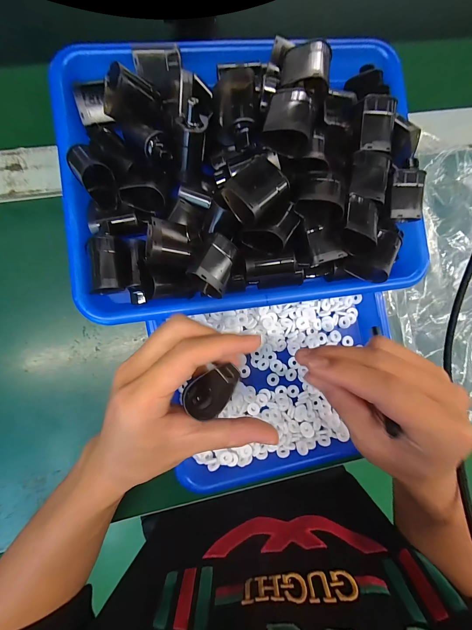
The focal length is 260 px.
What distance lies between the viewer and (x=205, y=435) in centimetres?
16.0

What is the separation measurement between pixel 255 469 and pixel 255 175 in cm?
27.7

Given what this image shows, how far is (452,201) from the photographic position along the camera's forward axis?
30.3 centimetres

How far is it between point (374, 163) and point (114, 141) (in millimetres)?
232

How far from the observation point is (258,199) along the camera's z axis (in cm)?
19.3

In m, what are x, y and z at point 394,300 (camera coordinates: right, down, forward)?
(0.186, -0.017, 0.309)

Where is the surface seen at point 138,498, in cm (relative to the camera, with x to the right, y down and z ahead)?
(-10.0, 18.8, 27.1)

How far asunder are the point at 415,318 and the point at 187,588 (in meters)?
0.354

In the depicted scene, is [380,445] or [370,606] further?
[370,606]

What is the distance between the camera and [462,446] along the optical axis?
137 millimetres

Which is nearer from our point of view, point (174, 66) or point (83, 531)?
point (83, 531)

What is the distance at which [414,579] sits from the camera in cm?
22.1

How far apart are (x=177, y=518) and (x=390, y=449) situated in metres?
0.402

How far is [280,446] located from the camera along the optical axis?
0.285 m

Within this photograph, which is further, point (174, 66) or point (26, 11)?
point (26, 11)

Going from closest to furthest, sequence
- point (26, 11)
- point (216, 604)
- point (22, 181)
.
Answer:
point (216, 604)
point (22, 181)
point (26, 11)

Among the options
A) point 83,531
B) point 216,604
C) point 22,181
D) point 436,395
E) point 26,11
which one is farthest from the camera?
point 26,11

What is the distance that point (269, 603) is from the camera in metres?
0.210

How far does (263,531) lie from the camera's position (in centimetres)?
27.7

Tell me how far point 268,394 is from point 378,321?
14.4cm

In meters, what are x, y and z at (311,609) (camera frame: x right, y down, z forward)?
(0.059, 0.229, 0.205)

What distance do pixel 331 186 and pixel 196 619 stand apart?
1.176 feet

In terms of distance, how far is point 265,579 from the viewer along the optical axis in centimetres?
23.2
